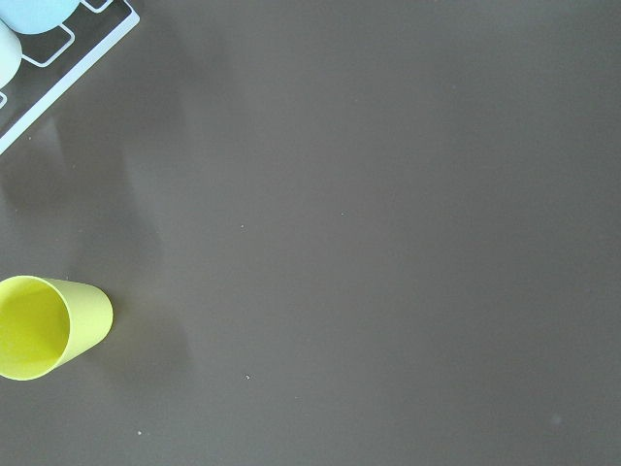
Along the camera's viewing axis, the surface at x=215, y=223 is 40.2 centimetres out.
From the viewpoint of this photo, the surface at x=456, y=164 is 39.4 centimetres away.
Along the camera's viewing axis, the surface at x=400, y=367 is 38.4 centimetres out.
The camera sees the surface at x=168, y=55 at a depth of 41.7 centimetres.
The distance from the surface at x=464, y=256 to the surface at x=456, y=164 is 8.1 centimetres.
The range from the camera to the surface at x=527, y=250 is 38.5 centimetres.
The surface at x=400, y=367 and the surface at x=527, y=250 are 14.7 centimetres apart.
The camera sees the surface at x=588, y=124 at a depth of 39.0 centimetres.
